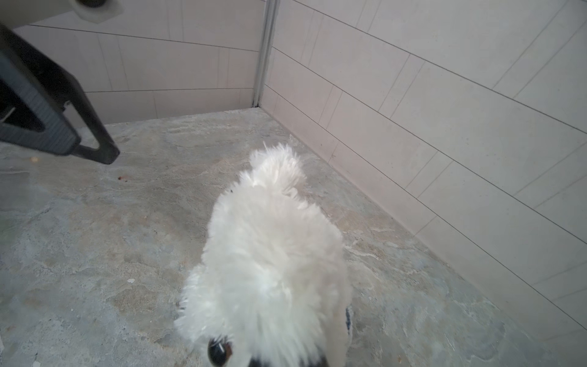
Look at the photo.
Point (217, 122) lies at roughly 667 millimeters from the camera.
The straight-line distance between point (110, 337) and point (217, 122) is 563 millimeters.
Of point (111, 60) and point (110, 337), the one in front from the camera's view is point (110, 337).
